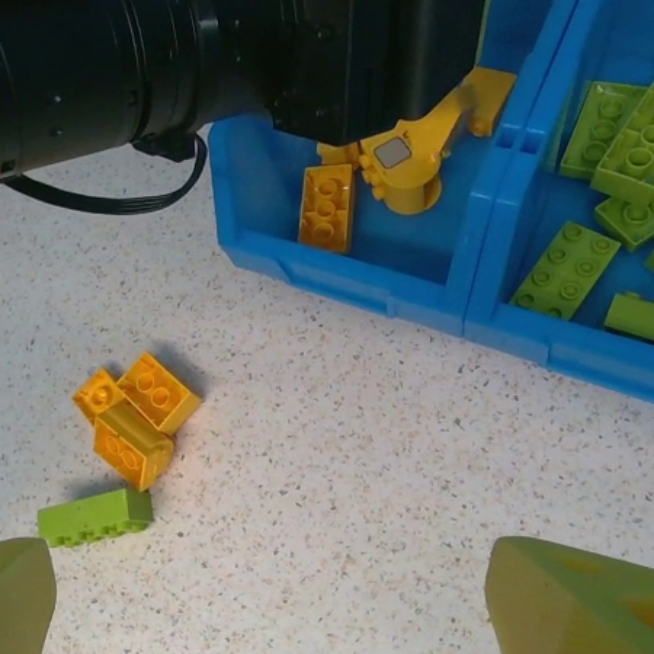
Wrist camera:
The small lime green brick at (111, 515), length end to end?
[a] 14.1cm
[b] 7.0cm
[b] 7.0cm
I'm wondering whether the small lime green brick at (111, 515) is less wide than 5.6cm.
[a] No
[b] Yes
[b] Yes
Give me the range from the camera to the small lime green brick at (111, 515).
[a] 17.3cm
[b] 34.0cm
[b] 34.0cm
